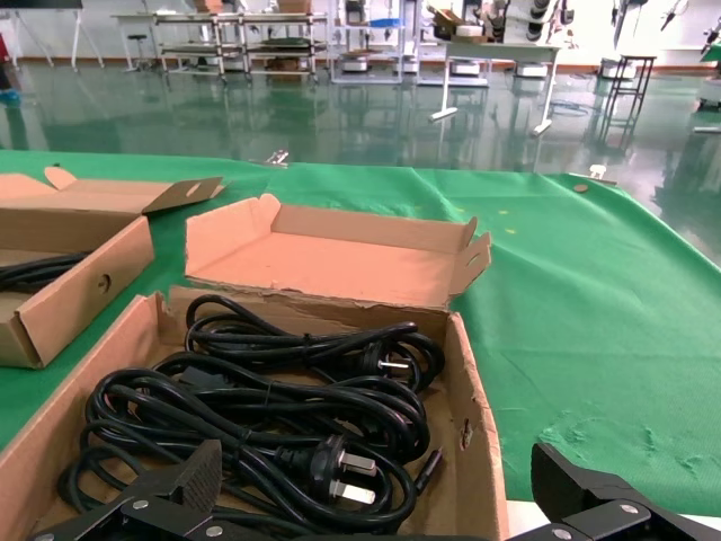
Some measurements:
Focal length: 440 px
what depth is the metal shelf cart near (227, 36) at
4917 millimeters
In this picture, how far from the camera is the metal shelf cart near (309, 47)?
4536 millimeters
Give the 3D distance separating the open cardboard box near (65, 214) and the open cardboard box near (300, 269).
266 millimeters
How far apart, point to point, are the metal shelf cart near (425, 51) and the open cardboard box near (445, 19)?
1730 millimeters
